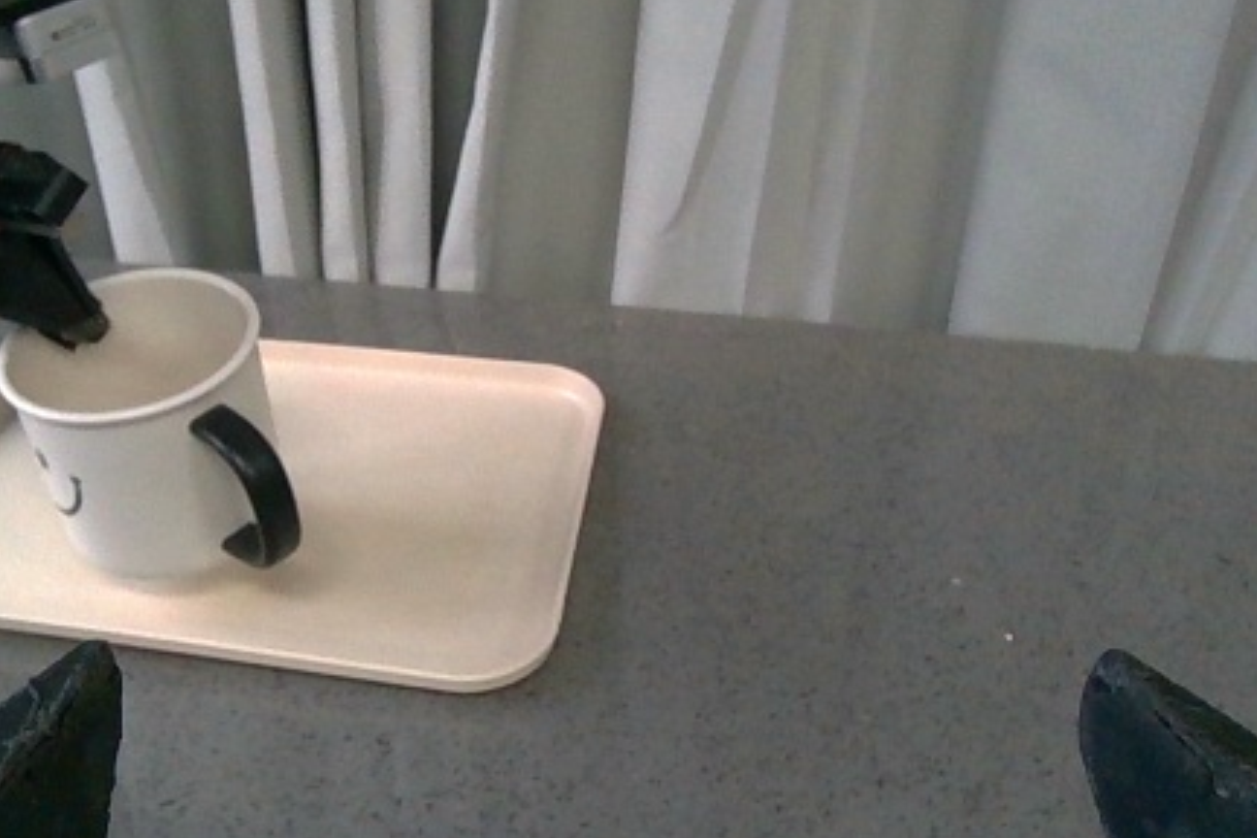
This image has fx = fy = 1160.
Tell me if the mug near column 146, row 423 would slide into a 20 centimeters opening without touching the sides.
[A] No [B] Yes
B
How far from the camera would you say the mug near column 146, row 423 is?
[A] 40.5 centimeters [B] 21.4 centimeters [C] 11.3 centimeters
A
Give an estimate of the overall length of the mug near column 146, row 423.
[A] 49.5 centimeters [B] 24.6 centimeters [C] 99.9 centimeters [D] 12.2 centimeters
D
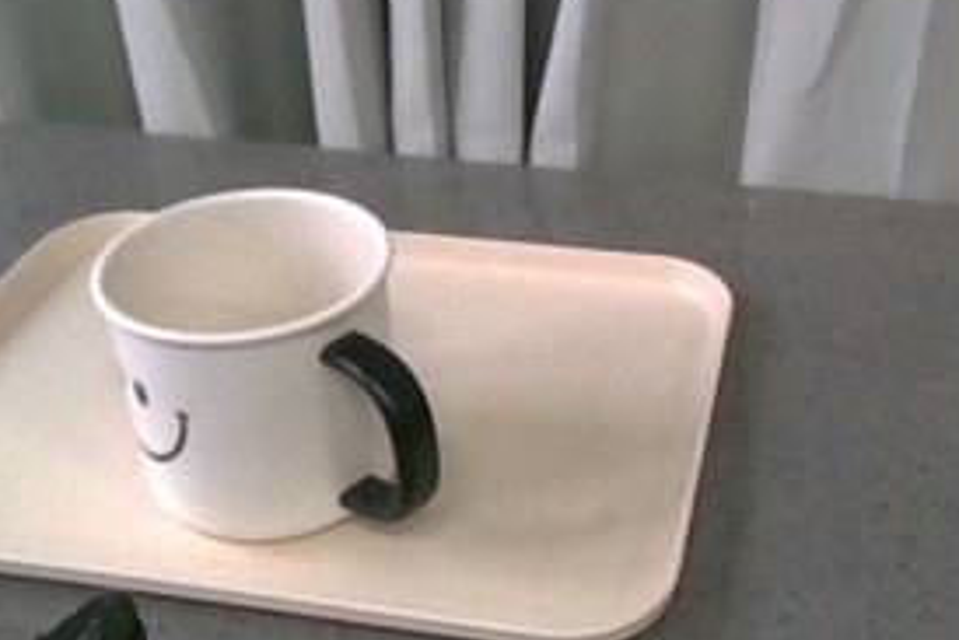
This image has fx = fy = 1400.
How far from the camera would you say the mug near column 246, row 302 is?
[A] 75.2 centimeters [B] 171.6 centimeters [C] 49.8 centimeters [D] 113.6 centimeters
C
